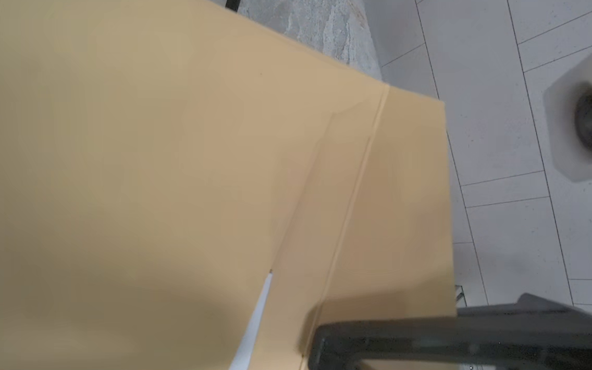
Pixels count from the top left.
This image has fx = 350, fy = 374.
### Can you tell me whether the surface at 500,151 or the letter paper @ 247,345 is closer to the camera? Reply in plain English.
The letter paper @ 247,345 is closer.

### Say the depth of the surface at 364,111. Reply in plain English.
Close to 13.3cm.

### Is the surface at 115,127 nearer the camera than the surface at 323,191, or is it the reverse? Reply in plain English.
the surface at 115,127

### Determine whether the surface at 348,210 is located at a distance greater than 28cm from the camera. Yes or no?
No.

